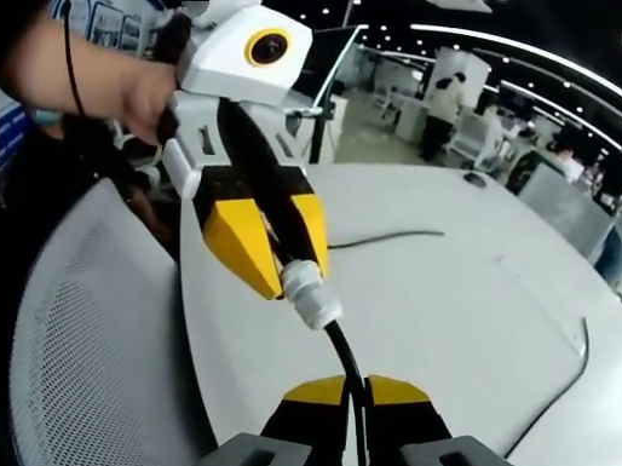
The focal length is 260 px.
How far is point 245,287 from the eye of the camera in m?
0.32

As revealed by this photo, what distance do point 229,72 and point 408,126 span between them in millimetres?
4182

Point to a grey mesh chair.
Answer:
(84,352)

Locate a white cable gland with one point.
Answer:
(318, 305)

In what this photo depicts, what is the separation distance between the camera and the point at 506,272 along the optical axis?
41.3cm

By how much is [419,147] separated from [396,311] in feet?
12.40

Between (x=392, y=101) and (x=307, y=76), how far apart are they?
4.34m

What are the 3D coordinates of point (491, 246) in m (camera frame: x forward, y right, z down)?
(0.487, 0.417, 0.025)

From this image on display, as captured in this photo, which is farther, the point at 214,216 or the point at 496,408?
the point at 496,408

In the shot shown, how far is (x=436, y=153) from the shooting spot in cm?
297.5

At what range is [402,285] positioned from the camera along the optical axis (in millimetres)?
359

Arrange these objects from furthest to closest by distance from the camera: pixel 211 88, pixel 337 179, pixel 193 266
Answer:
1. pixel 337 179
2. pixel 193 266
3. pixel 211 88

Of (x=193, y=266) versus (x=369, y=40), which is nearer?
(x=193, y=266)

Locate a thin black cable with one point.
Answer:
[345,349]

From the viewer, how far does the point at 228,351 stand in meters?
0.25

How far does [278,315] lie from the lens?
0.968 feet

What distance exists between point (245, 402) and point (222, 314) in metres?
0.11

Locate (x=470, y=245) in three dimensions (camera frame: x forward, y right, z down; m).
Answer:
(0.474, 0.340, 0.022)

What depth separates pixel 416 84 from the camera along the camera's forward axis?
416.2cm

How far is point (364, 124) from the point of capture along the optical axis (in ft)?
13.86
